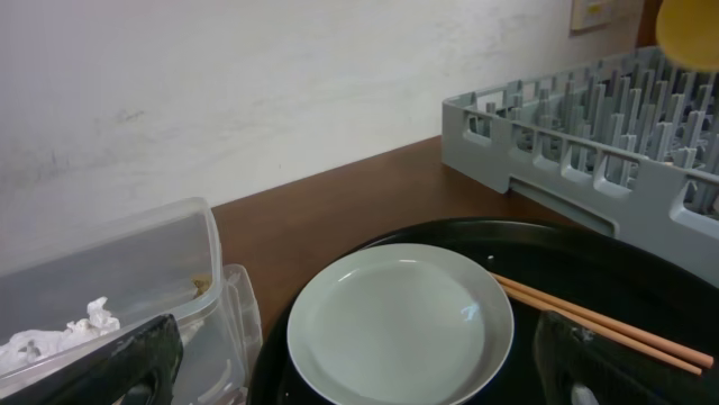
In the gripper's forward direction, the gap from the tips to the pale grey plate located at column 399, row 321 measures 17.6 centimeters.
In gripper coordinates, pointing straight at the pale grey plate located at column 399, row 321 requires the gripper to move down.
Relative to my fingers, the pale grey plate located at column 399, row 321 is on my right.
